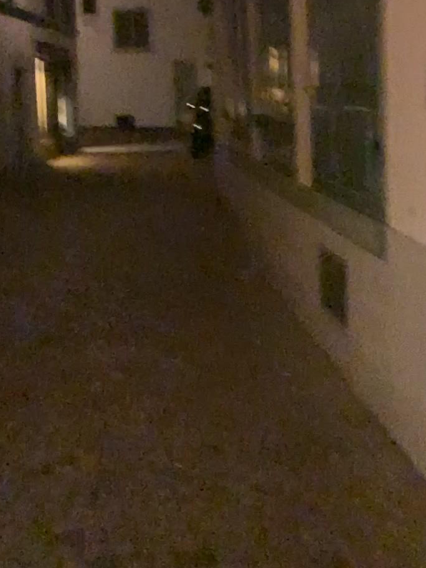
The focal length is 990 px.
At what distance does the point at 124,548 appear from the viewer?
3310 millimetres

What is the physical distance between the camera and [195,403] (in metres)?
4.61

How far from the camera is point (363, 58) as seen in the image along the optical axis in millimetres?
4223

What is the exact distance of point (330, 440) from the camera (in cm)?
411

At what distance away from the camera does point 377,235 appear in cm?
437

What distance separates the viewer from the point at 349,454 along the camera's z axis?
397cm
